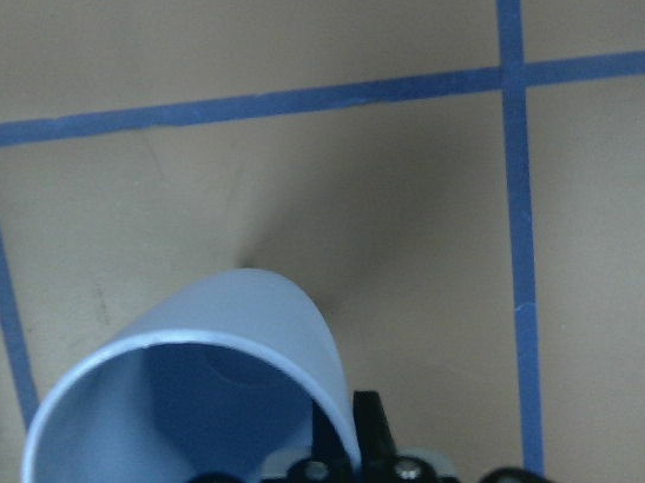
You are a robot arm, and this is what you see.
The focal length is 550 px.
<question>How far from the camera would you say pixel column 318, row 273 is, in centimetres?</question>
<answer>24.6 centimetres.</answer>
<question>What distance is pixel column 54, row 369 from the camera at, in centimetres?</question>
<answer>25.5 centimetres.</answer>
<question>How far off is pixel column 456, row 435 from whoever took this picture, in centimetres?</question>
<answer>26.3 centimetres.</answer>
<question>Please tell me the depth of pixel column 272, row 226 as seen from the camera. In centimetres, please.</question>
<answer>24.1 centimetres.</answer>
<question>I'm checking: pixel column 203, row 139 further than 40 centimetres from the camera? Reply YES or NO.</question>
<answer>NO.</answer>
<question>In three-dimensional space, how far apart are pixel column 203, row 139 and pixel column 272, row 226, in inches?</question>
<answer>1.9 inches.</answer>
